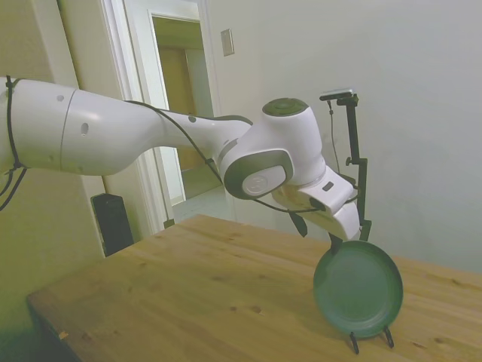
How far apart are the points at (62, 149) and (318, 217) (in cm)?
42.3
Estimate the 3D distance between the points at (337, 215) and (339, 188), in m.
0.044
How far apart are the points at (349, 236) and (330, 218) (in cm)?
4.3
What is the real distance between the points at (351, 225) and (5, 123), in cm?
50.2
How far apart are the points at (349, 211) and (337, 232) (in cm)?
5.4
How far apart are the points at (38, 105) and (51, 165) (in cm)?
7.2
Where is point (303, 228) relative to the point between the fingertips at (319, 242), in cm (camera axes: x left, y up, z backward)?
3.4, 3.0, -1.3
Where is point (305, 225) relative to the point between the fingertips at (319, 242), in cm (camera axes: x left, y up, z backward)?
2.9, 3.6, -1.5
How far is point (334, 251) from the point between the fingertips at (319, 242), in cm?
5.5
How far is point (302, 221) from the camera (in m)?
0.661
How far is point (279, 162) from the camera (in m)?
0.442
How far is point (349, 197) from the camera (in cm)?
50.7
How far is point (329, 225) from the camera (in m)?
0.541
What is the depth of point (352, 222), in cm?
50.7
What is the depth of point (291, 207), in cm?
61.6
